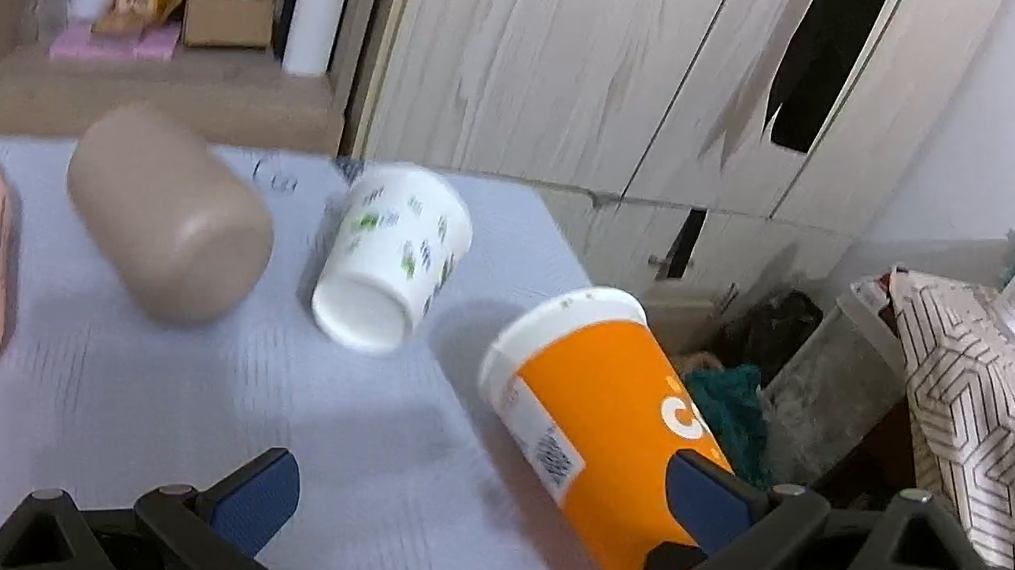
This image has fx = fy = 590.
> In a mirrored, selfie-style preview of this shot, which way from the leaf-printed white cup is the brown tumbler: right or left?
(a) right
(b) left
a
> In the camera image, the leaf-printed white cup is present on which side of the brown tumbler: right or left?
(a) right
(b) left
a
